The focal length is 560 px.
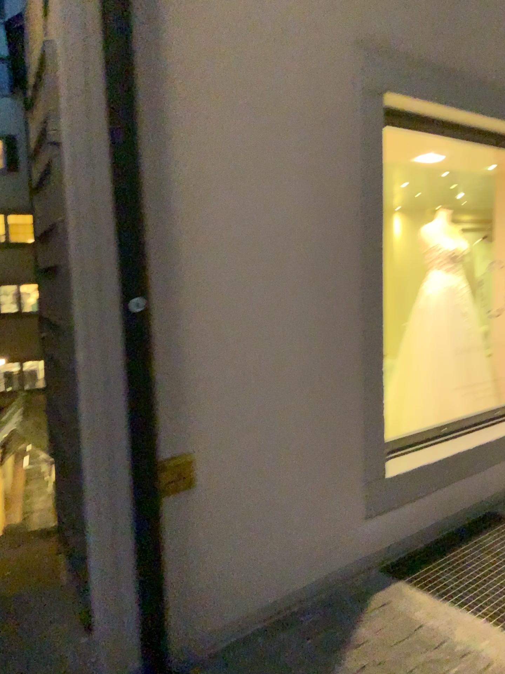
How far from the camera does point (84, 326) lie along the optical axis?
1.86 metres

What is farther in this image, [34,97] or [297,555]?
[34,97]

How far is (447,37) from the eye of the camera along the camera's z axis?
2.60m

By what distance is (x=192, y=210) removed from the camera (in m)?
1.84

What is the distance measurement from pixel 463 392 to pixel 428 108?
2118mm

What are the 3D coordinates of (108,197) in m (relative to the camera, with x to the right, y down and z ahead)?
(-0.43, -0.39, 1.65)

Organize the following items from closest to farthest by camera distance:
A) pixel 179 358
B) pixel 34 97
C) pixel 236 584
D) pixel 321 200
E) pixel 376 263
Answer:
pixel 179 358 < pixel 236 584 < pixel 321 200 < pixel 376 263 < pixel 34 97

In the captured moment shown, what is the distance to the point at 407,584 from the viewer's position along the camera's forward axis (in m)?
2.35

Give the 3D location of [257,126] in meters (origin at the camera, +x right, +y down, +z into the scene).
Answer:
(0.02, -0.72, 1.98)

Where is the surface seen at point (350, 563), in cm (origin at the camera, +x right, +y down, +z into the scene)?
(42, 101, 241)

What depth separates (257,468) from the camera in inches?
81.5

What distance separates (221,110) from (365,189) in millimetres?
756

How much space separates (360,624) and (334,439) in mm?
683

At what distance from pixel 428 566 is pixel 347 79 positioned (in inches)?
83.3

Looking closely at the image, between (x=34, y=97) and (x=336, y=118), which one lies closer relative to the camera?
(x=336, y=118)

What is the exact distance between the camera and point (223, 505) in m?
1.99

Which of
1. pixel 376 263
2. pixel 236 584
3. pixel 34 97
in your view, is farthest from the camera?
pixel 34 97

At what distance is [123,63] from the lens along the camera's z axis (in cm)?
161

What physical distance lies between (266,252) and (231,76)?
61 centimetres

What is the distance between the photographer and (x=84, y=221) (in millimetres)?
1642

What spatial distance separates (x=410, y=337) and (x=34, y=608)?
3.03 meters

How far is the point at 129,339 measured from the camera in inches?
68.0
